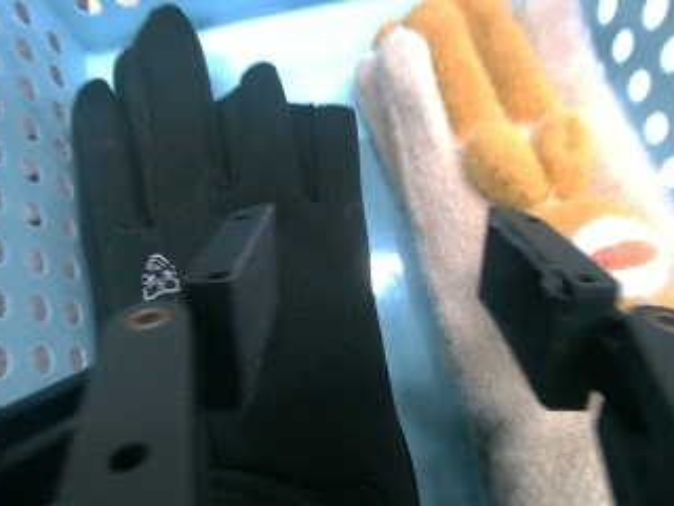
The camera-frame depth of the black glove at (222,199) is 0.14 metres.
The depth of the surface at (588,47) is 0.15 metres.
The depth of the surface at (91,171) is 0.15 metres.
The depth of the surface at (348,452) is 0.12 metres.
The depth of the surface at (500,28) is 0.15 metres.
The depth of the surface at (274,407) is 0.12 metres.
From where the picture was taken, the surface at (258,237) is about 0.10 metres away.
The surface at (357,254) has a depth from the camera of 0.14 metres.
